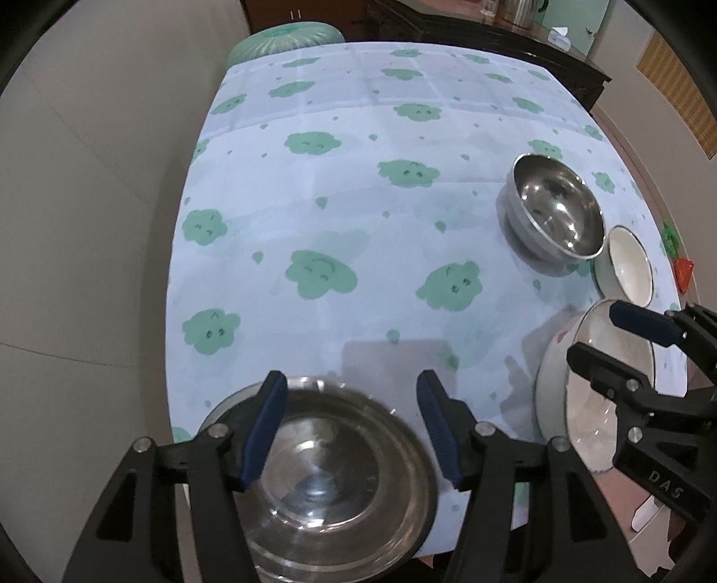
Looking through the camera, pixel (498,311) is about 23.2 cm away.
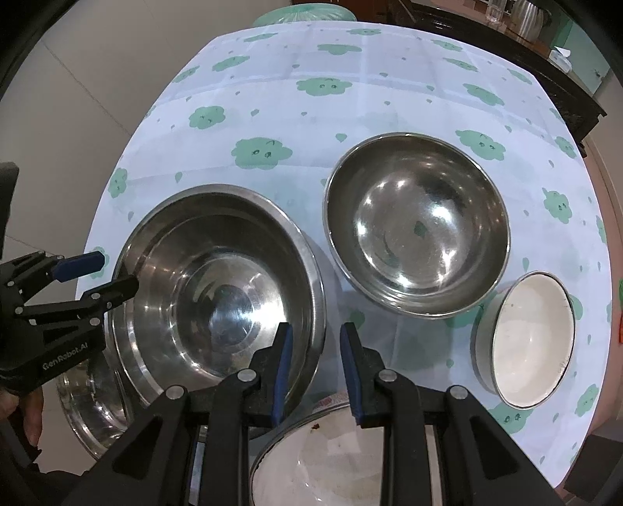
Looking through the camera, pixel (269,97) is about 23.8 cm away.
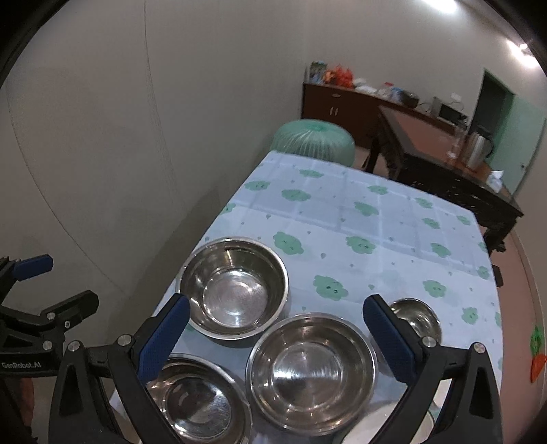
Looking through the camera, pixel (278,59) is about 112.6 cm away.
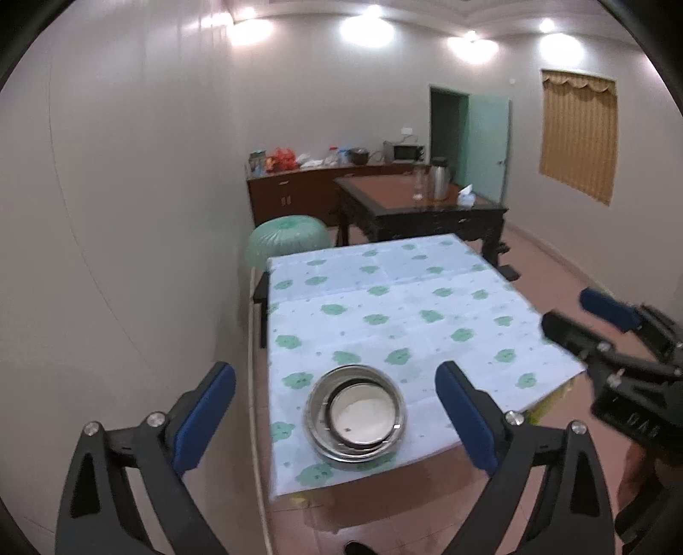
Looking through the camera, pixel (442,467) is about 96.2 cm away.
